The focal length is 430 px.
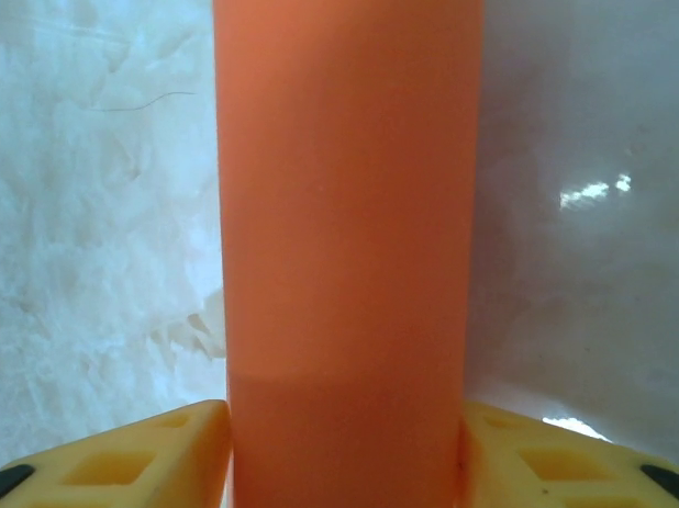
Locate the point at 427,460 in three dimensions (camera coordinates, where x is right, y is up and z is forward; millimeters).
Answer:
(16, -38, 78)

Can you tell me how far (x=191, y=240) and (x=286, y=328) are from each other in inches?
4.27

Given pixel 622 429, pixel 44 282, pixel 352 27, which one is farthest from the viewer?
pixel 44 282

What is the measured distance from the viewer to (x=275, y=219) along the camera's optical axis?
73mm

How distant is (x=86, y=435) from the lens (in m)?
0.281

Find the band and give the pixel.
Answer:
[346,209]

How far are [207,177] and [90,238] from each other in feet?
0.344

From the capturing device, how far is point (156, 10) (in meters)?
0.156

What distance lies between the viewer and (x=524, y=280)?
0.325 ft

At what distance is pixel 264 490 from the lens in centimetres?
8.2

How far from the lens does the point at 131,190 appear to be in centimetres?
18.9

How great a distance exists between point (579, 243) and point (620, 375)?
3.0 centimetres

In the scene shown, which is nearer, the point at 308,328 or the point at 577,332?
the point at 308,328

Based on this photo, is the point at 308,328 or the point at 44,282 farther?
the point at 44,282

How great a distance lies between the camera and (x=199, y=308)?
0.577 feet

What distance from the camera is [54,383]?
0.978 feet

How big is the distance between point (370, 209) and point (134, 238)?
0.524 ft

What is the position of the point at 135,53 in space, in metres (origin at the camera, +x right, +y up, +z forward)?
(-0.080, 0.079, 0.168)
